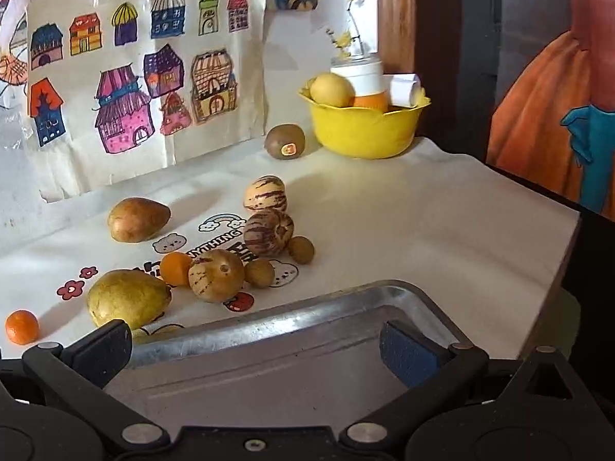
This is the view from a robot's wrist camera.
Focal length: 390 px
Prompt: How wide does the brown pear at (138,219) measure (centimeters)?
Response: Best guess: 5.1 cm.

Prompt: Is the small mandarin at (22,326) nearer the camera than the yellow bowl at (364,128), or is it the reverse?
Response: The nearer one is the small mandarin.

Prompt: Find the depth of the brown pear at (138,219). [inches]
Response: Maybe 16.3 in.

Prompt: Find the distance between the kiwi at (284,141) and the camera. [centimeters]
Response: Estimated at 58.5 cm.

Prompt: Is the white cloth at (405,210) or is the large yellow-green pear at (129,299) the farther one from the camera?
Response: the white cloth

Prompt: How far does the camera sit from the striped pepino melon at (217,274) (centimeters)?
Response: 33.3 cm, roughly.

